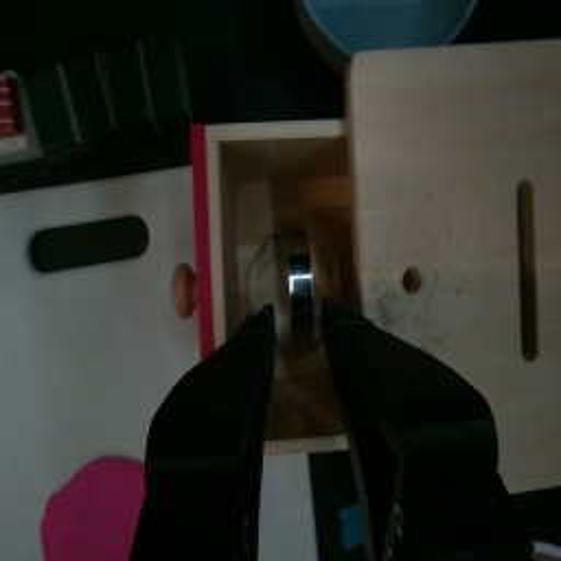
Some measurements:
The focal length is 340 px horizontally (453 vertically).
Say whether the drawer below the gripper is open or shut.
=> The drawer is open.
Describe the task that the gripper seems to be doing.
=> Placing or picking up an object in a drawer
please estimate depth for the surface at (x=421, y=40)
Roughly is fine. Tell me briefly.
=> Roughly 26cm.
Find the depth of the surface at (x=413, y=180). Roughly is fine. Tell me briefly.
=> It's about 16cm away.
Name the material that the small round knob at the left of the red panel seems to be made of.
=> Wood
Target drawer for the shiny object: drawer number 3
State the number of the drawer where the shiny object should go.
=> The shiny object should go in drawer number 3.
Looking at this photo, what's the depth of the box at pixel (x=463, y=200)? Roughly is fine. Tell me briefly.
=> It's roughly 16cm from the lens.
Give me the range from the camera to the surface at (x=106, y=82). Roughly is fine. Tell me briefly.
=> Its depth is about 22cm.
